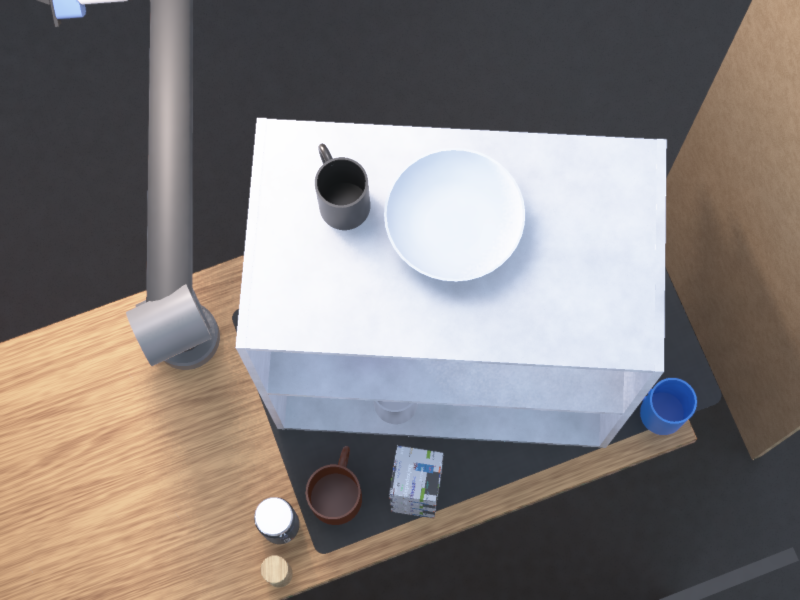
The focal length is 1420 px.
1. Let me know the depth of the cylinder at pixel 276,571. I need it in feet.
around 7.0 ft
2. The spot at pixel 684,403 or the mug at pixel 341,190: which one is farther away from the camera?
the spot at pixel 684,403
3. The spot at pixel 434,311 or the spot at pixel 391,419: which one is farther away from the camera?
the spot at pixel 391,419
4. the jar at pixel 276,520 or the spot at pixel 60,318 nearer to camera
the jar at pixel 276,520
5. I need to know if the spot at pixel 276,557 is closer than 13 ft to the camera. Reply YES or NO.
YES
6. depth of the spot at pixel 384,359
I need it in feet.
around 6.6 ft
7. Say how far the mug at pixel 341,190 is from the jar at pixel 276,520. I need it in feet.
around 1.9 ft
8. How far back from the lens is the spot at pixel 184,193 in feet?
around 6.5 ft
